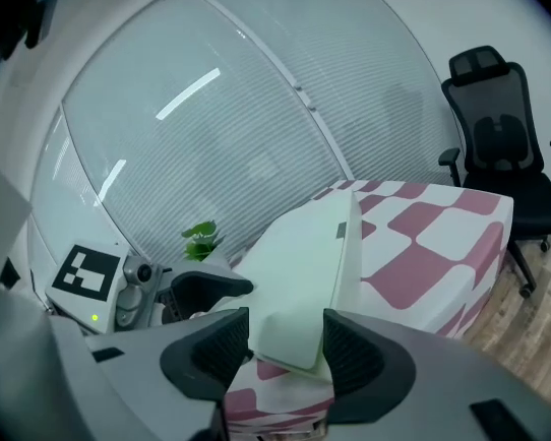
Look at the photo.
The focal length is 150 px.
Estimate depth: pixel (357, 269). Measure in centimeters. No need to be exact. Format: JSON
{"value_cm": 17}
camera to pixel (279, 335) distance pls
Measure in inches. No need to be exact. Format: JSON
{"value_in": 4}
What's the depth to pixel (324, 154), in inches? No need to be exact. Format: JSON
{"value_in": 25}
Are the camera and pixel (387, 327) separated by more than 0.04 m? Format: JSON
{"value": true}
